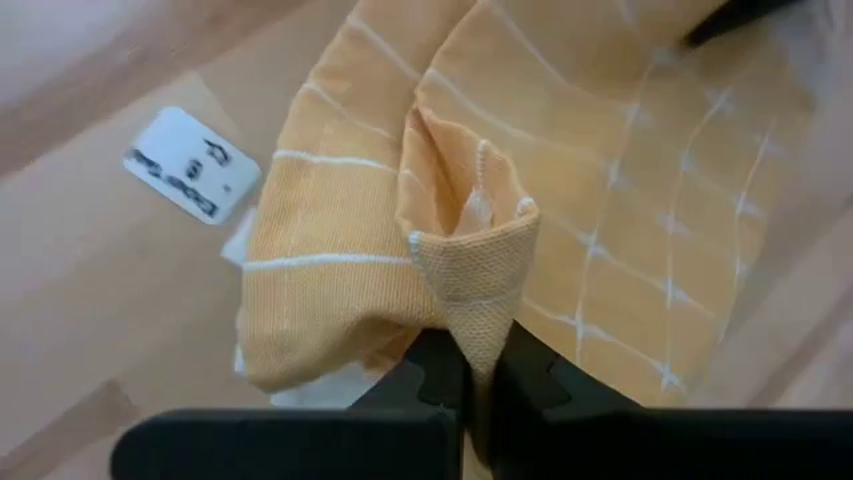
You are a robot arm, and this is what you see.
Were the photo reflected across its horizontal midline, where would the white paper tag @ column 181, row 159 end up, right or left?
left
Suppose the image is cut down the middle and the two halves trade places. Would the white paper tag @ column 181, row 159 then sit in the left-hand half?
no
